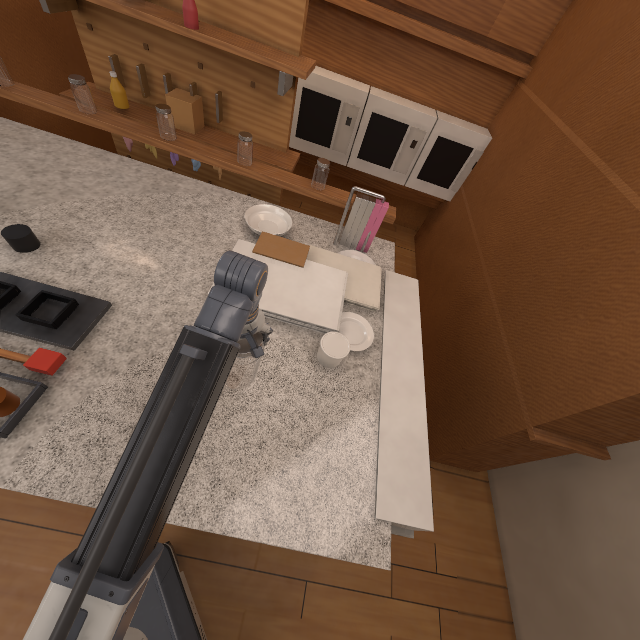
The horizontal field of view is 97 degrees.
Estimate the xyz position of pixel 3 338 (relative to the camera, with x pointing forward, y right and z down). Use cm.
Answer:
(79.7, -90.2, 5.3)

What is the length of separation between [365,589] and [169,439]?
1.641 meters

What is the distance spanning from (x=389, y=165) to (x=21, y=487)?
2.819 metres

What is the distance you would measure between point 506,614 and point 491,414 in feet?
3.537

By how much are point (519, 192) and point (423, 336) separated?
1.186 meters

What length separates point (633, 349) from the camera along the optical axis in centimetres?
91.3

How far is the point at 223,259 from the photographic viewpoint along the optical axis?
40.5 centimetres

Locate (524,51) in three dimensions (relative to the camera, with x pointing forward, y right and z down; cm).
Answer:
(190.1, 139.0, -182.5)

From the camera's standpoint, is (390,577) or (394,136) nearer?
(390,577)

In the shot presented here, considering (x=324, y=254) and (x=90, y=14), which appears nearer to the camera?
(x=324, y=254)

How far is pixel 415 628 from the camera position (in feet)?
4.450

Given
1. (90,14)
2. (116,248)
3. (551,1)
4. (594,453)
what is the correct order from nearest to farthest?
(116,248), (594,453), (90,14), (551,1)

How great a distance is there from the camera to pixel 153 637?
3.237 ft

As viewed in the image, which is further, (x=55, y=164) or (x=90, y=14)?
(x=90, y=14)

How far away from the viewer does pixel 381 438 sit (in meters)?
0.879

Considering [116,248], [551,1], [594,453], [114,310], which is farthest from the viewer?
[551,1]

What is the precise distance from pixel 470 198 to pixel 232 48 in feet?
6.251

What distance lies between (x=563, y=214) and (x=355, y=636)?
2.201 m

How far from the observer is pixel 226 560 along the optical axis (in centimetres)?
133.6

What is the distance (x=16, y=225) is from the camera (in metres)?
0.949

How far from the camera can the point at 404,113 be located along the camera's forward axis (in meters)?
2.153

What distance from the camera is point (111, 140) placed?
8.219ft

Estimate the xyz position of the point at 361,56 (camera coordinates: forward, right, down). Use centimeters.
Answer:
(208.7, 31.0, -196.6)
